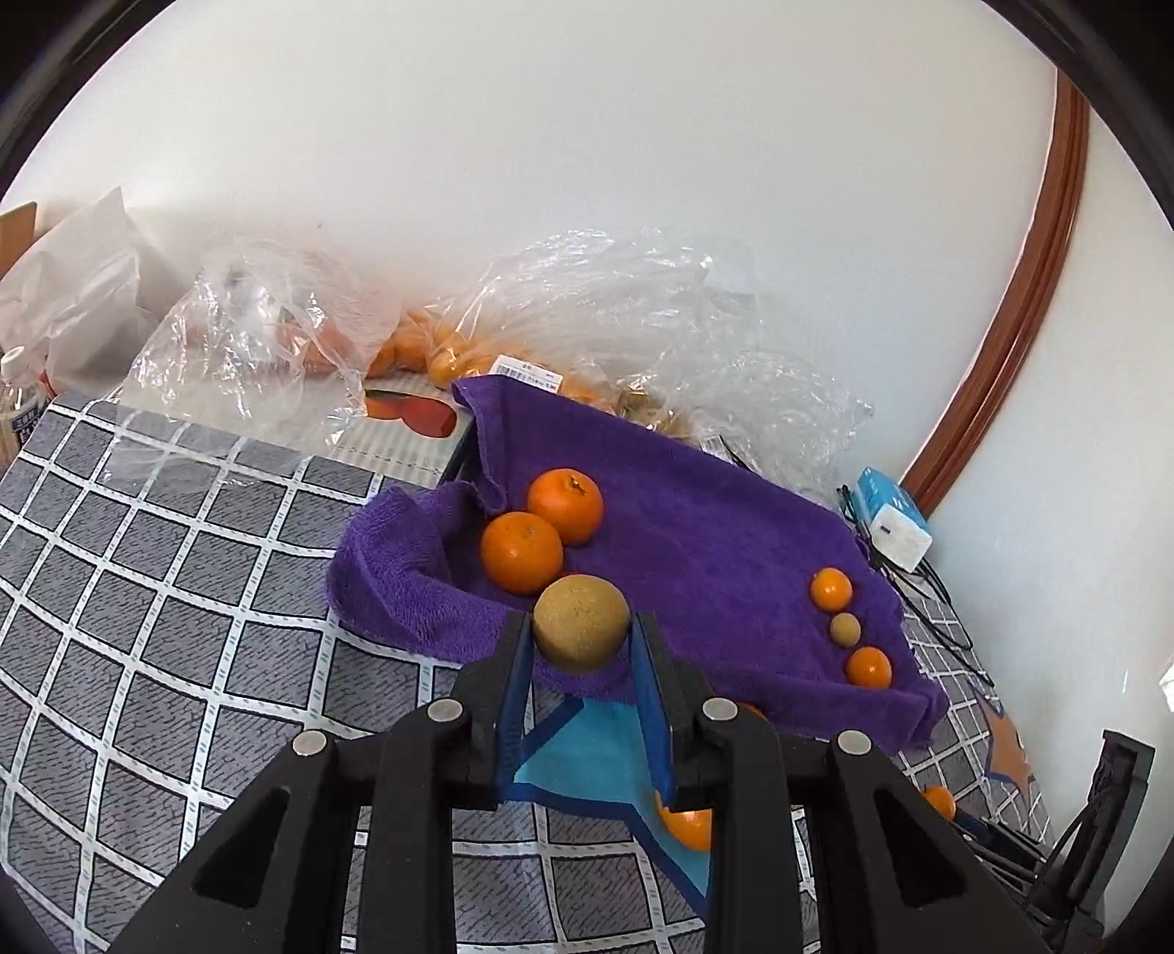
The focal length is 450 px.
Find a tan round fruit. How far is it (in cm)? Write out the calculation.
Position in the image: (580, 614)
Edge pixels: (552, 664), (607, 581)
Span in the image = √((607 − 552)² + (664 − 581)²) = 100 px
Actual span ≈ 2.6 cm
Distance from the camera = focal length × actual span ÷ span in the image = 450 × 2.6 ÷ 100 = 11.7 cm
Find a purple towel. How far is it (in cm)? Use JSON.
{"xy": [703, 544], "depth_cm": 30.6}
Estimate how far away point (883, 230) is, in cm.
36.4
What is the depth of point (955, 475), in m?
0.53
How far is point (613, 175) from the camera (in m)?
0.33
